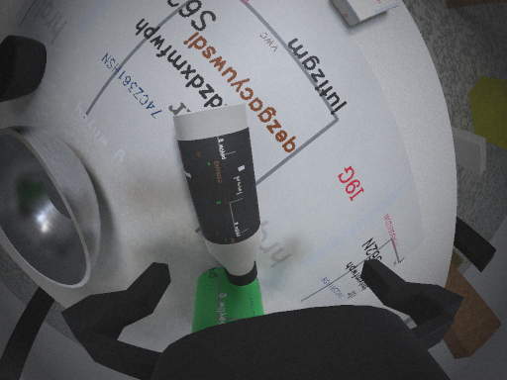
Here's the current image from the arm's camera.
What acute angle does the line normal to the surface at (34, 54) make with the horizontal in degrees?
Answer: ~5°
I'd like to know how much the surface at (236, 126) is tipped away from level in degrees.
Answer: ~43°
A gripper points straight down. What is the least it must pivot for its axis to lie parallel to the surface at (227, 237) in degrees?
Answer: ~86°
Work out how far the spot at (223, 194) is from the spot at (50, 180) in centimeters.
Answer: ~20 centimeters
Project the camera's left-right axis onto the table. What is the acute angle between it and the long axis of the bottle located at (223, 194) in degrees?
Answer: ~83°
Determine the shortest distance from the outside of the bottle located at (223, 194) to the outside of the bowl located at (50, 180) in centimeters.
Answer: ~8 centimeters
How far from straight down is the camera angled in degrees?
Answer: ~26°
